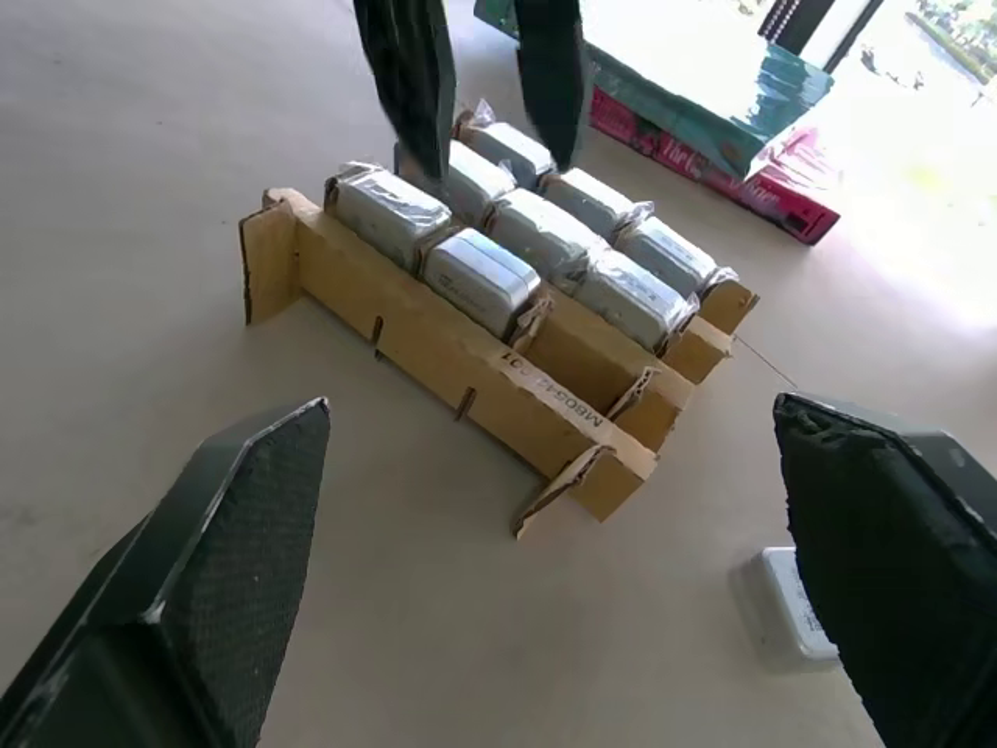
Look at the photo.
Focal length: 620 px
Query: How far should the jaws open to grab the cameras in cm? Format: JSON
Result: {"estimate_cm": 3.0}
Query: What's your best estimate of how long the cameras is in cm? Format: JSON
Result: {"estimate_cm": 4.6}
